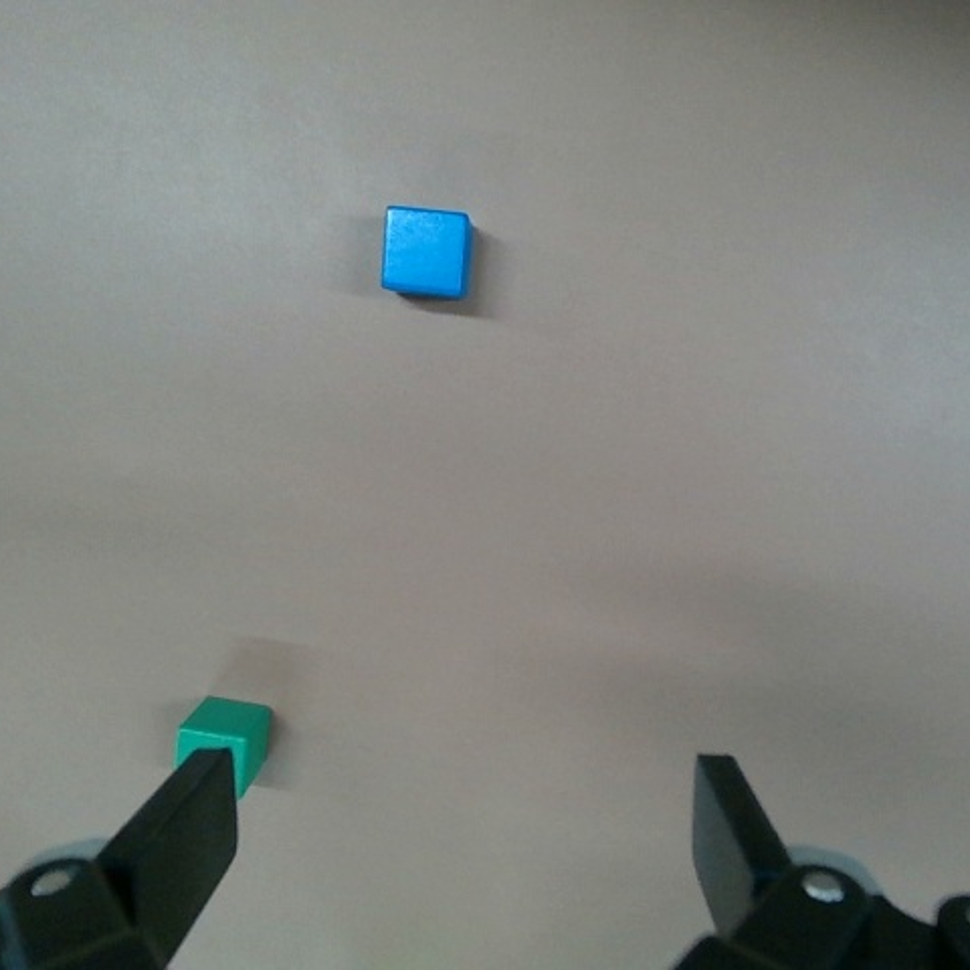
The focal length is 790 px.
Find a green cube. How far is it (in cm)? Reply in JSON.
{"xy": [233, 726], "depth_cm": 55.9}
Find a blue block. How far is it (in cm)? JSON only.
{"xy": [427, 241], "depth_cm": 47.4}
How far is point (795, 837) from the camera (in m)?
0.60
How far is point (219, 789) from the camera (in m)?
0.14
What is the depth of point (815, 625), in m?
0.57
